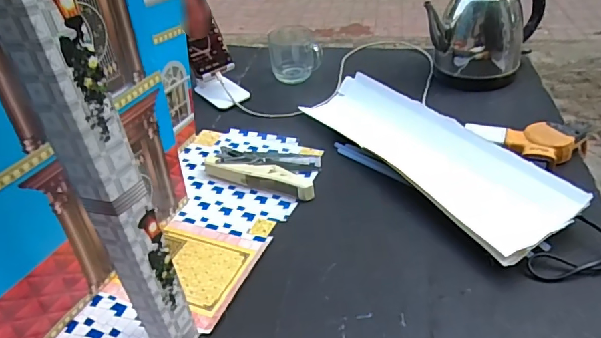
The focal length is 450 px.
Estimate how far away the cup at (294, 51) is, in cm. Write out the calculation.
Opposite edges: (294, 25), (294, 84)
True size ~ 11.0 cm
Size in pixels = 84 - 25 = 59 px
Depth = focal length * true size / size in pixels = 450 * 11.0 / 59 = 83.9 cm
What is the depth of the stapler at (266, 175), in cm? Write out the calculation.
Opposite edges: (204, 161), (313, 189)
True size ~ 15.9 cm
Size in pixels = sqrt((313 - 204)**2 + (189 - 161)**2) = 113 px
Depth = focal length * true size / size in pixels = 450 * 15.9 / 113 = 63.3 cm
